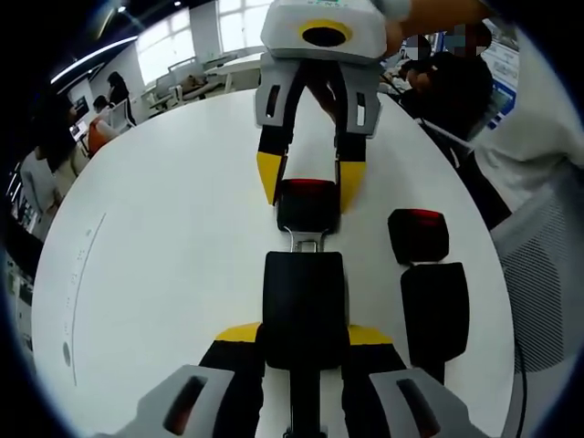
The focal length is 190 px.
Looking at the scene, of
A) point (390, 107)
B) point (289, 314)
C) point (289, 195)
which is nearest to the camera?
point (289, 314)

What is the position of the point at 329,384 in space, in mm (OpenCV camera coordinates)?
(20, 101, 99)

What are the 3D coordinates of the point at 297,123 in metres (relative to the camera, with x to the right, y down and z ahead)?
(-0.004, -0.172, 0.270)

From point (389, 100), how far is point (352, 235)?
17.65 inches

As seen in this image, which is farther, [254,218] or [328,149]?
[328,149]

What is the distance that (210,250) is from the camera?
0.15 meters

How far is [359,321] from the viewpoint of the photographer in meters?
0.12

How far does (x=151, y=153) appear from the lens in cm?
25.4

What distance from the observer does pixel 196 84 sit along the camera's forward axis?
1.57 metres

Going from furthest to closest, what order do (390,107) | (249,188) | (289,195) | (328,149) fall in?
(390,107)
(328,149)
(249,188)
(289,195)

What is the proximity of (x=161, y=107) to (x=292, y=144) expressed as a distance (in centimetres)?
281.1

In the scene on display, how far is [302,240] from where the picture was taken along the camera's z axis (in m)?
0.15

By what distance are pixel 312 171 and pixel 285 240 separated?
9.1cm

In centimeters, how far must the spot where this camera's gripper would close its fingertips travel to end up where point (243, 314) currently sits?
4.5

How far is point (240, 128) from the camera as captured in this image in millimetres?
269

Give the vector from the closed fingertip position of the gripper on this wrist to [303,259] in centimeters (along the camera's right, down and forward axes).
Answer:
(-0.1, -4.3, -0.2)

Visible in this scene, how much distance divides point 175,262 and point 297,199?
0.399ft

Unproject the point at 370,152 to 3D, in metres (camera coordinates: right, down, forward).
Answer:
(0.095, -0.106, 0.229)

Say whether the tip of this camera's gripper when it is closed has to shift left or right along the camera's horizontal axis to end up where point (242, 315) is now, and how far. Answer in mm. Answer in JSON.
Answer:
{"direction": "left", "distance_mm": 44}

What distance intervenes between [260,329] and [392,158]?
24.9 centimetres

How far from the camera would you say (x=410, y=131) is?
27.8 cm

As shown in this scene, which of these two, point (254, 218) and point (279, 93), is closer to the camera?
point (279, 93)

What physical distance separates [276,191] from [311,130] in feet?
0.51

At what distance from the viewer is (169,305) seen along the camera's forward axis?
126mm

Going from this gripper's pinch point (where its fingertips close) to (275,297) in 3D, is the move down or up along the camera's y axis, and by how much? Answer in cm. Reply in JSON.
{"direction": "up", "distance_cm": 2.3}

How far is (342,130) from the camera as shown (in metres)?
0.13

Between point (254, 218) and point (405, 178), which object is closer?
point (254, 218)
